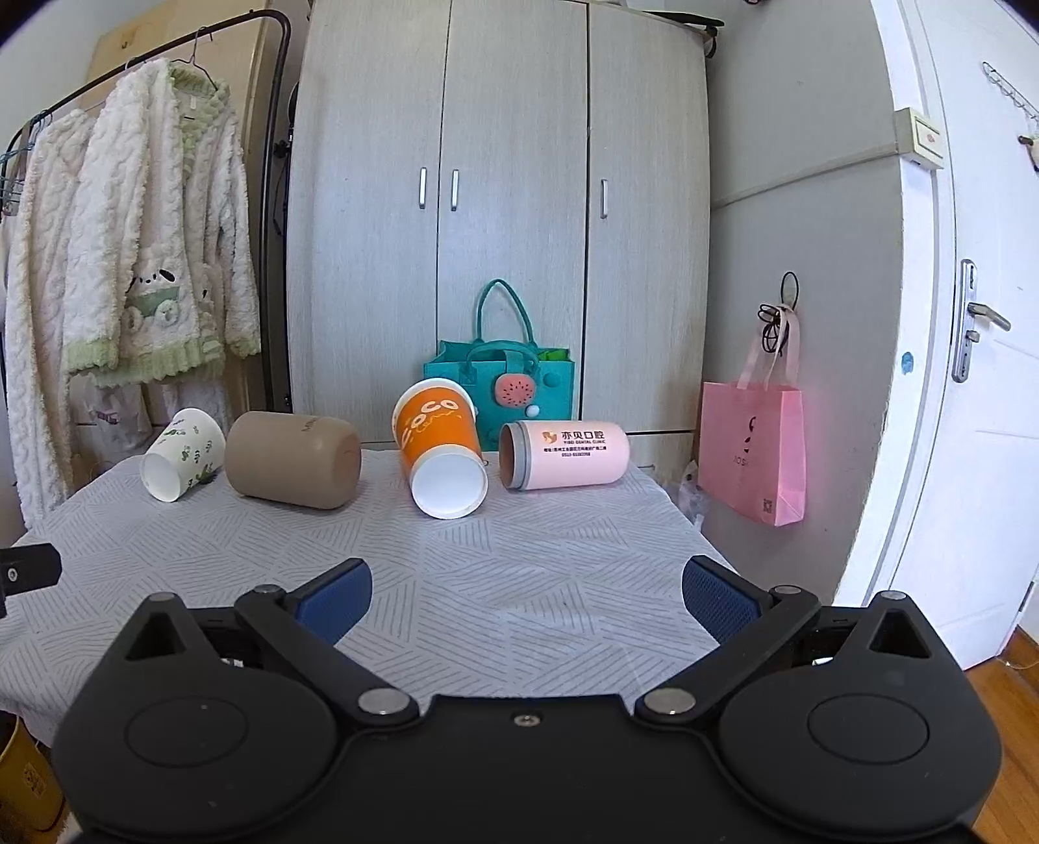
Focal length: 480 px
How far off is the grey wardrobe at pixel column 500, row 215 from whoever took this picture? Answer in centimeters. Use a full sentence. The grey wardrobe at pixel column 500, row 215 is at a depth of 102.4 centimeters.
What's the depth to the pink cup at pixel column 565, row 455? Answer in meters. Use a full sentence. The camera sees the pink cup at pixel column 565, row 455 at a depth of 0.424 meters.
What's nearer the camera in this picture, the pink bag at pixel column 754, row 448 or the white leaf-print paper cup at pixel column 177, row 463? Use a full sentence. Out of the pink bag at pixel column 754, row 448 and the white leaf-print paper cup at pixel column 177, row 463, closest to the camera is the white leaf-print paper cup.
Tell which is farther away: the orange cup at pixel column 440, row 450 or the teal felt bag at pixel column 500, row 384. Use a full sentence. Between the orange cup at pixel column 440, row 450 and the teal felt bag at pixel column 500, row 384, the one lying at greater depth is the teal felt bag.
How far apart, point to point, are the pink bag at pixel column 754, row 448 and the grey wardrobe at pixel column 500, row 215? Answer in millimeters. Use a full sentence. Measured in 3D, the distance from the pink bag at pixel column 754, row 448 to the grey wardrobe at pixel column 500, row 215 is 763 millimeters.
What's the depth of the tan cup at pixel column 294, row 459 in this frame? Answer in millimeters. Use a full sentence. The tan cup at pixel column 294, row 459 lies at roughly 351 millimeters from the camera.
